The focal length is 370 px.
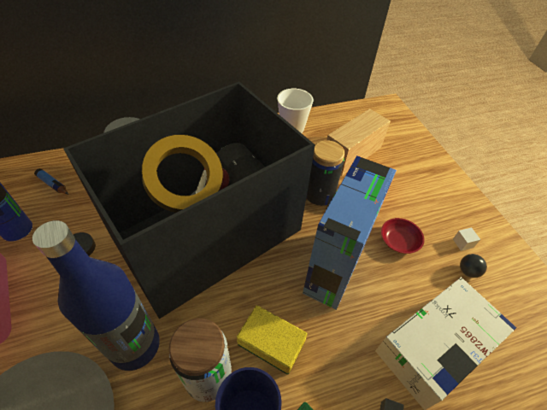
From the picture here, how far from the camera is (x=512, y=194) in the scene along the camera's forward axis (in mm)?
1950

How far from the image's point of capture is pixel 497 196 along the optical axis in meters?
1.938

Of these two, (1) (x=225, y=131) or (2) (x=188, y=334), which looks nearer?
(2) (x=188, y=334)

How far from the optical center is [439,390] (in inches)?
19.09

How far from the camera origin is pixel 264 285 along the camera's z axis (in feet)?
2.102

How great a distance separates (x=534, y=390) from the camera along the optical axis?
1.804 ft

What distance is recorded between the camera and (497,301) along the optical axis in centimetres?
63.8

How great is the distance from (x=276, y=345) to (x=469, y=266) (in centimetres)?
36.5

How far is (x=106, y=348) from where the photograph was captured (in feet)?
1.528

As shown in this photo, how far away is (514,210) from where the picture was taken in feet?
6.167

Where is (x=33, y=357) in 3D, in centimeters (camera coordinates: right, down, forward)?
(-34.8, 22.1, 53.5)

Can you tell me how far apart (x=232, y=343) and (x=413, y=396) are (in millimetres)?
277

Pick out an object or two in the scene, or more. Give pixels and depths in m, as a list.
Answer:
- jar (200, 358): 0.424 m
- marker (50, 181): 0.748 m
- block (466, 239): 0.684 m

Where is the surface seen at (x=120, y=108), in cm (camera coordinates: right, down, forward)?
(-40.3, -25.6, 97.5)

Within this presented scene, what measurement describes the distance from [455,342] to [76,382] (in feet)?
1.779

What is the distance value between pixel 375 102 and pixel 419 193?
1.072ft

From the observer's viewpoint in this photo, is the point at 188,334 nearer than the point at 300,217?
Yes

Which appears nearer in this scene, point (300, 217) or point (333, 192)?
point (300, 217)
